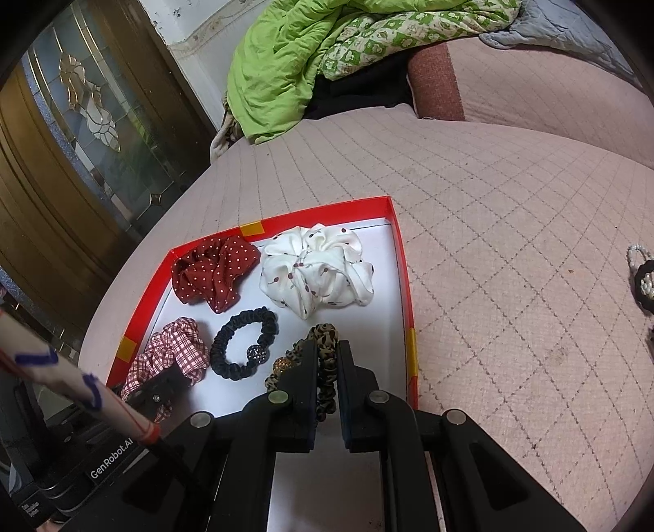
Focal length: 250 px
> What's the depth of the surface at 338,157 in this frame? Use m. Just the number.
0.340
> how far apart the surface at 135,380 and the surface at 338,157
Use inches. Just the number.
14.3
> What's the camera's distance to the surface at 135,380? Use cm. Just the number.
12.9
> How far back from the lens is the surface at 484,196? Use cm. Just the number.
19.9
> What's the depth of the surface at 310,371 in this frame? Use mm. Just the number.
92
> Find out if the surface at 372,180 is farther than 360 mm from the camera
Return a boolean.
false
